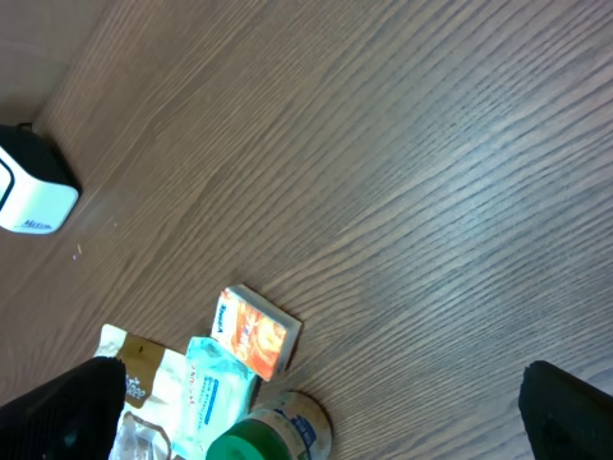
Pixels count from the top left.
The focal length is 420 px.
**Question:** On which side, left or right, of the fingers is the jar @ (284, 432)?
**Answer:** left

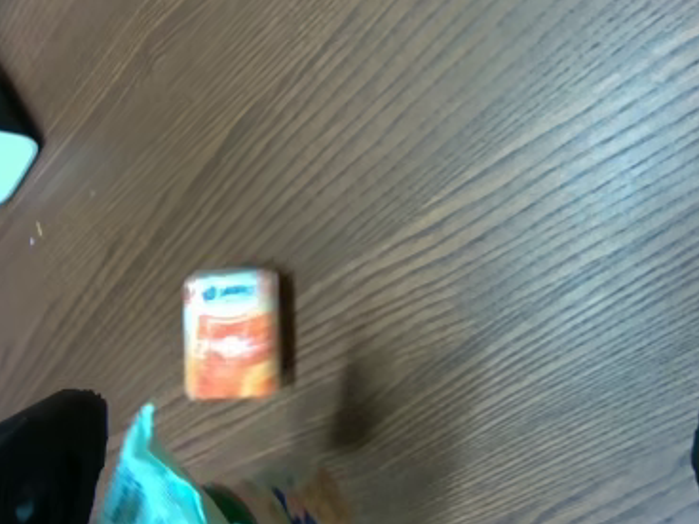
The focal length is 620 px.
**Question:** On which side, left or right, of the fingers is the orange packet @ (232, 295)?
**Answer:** left

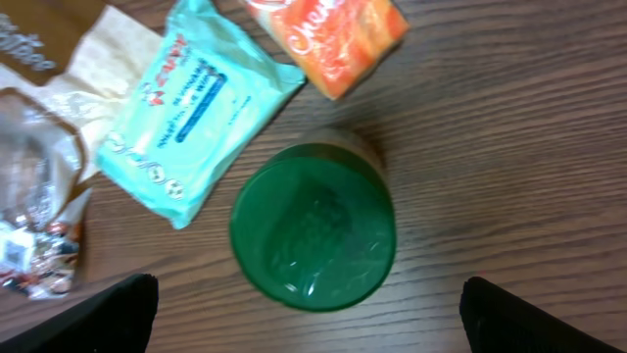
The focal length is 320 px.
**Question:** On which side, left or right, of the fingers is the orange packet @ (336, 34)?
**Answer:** right

